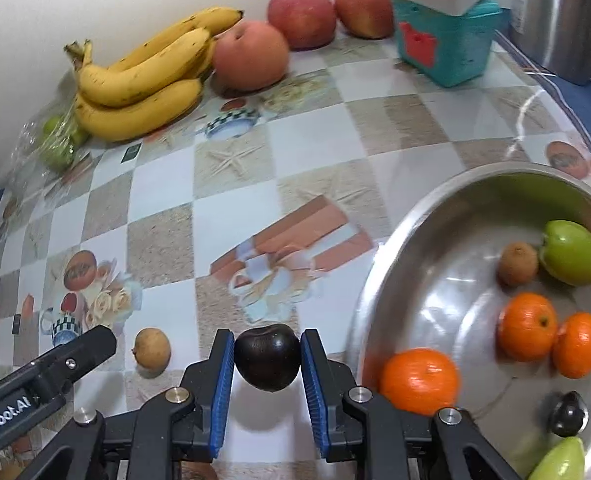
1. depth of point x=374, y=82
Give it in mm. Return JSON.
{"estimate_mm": 241}
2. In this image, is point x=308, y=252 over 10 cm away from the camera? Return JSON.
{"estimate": true}
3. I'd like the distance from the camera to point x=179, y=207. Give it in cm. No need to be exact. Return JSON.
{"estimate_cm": 23}
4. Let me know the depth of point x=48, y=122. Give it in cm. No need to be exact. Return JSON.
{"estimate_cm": 33}
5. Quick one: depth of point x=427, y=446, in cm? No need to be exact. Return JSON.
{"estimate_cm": 6}
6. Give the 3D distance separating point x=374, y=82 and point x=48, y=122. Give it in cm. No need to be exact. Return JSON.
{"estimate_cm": 46}
